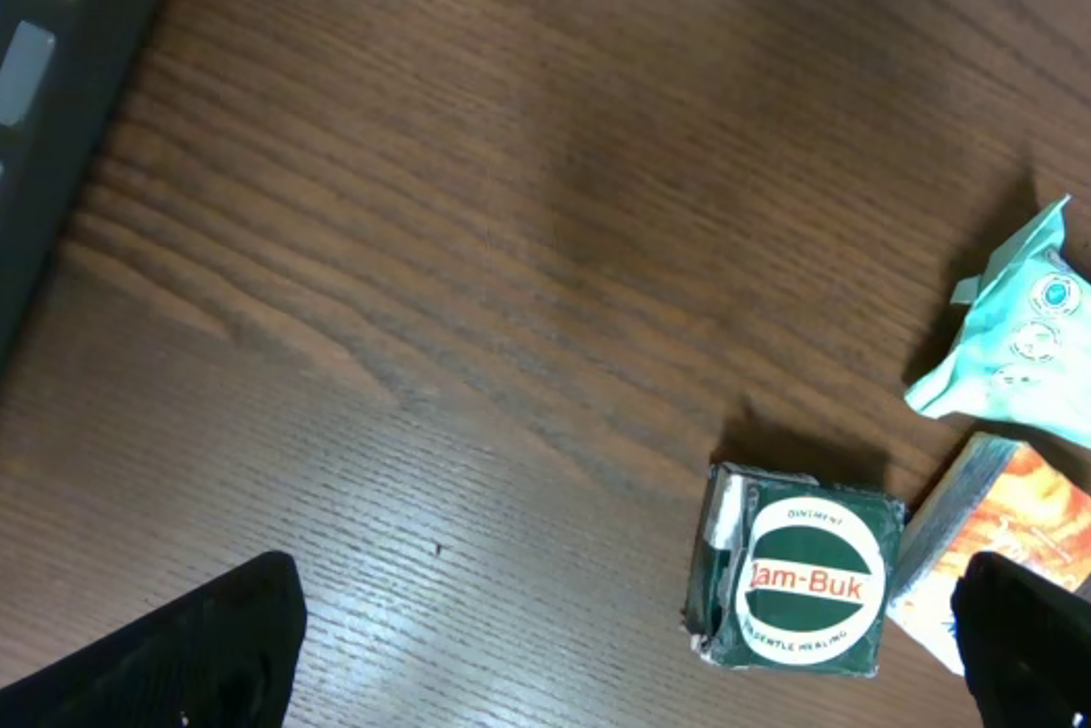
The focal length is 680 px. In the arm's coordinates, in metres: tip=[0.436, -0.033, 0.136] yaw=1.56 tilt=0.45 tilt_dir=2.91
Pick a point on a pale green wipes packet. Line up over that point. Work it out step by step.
Pale green wipes packet: pixel (1058, 366)
Where the gripper would land: (575, 443)
Offset right in the picture: about 0.151 m
Offset up in the picture: about 0.031 m
Picture right, in the arm's axes = (cos(yaw), sin(yaw)) = (cos(1.56), sin(1.56)) = (0.011, 1.000)
Picture up, in the arm's axes = (-sin(yaw), cos(yaw)) = (-1.000, 0.011)
Move = offset right * picture right + offset up * picture up = 0.151 * (0.011, 1.000) + 0.031 * (-1.000, 0.011) = (-0.029, 0.151) m
New position = tip + move = (0.436, -0.033) + (-0.029, 0.151) = (0.407, 0.118) m
Distance to move = sqrt((-0.029)^2 + 0.151^2) = 0.154 m
Already lined up (within 0.02 m)? 0.154 >= 0.02, so no
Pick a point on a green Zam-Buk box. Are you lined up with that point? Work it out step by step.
Green Zam-Buk box: pixel (799, 538)
Where the gripper would land: (575, 443)
Offset right in the picture: about 0.071 m
Offset up in the picture: about -0.026 m
Picture right, in the arm's axes = (cos(yaw), sin(yaw)) = (cos(1.56), sin(1.56)) = (0.011, 1.000)
Picture up, in the arm's axes = (-sin(yaw), cos(yaw)) = (-1.000, 0.011)
Move = offset right * picture right + offset up * picture up = 0.071 * (0.011, 1.000) + (-0.026) * (-1.000, 0.011) = (0.027, 0.071) m
New position = tip + move = (0.436, -0.033) + (0.027, 0.071) = (0.463, 0.038) m
Distance to move = sqrt(0.027^2 + 0.071^2) = 0.076 m
Lined up (within 0.02 m)? 0.076 >= 0.02, so no
